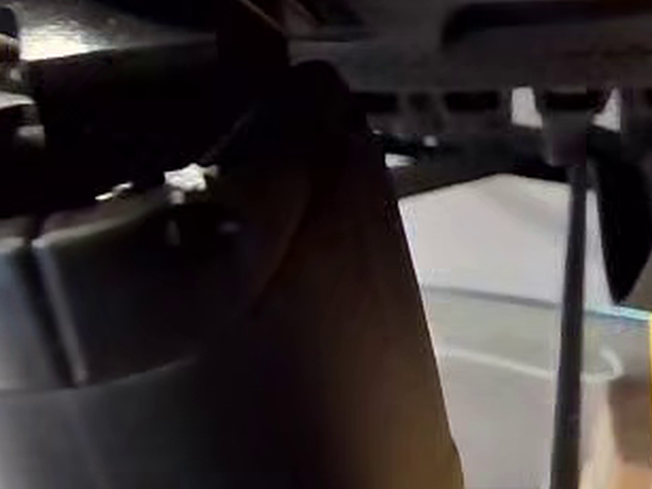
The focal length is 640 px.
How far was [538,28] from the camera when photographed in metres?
0.06

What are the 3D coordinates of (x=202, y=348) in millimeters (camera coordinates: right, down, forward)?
(-9, 8, 55)

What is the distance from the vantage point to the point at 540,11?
62 mm

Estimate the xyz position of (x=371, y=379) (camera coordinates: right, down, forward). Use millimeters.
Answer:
(5, 14, 69)

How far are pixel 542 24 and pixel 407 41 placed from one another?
0.02 metres

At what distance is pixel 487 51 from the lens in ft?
0.23

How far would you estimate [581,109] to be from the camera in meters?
0.11

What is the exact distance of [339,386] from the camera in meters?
0.06

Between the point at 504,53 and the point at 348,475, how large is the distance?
4.8 cm

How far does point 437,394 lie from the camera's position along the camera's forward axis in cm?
8.6

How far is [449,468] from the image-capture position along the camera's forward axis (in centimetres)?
8.8

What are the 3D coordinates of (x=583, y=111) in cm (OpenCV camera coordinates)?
(4.7, -2.4, 11.1)

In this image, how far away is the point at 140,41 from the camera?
0.06 m

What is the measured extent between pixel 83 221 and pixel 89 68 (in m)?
0.02

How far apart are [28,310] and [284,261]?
0.02 m

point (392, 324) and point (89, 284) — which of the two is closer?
point (89, 284)

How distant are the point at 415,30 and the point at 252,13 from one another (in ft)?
0.06

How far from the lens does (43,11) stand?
0.07 meters
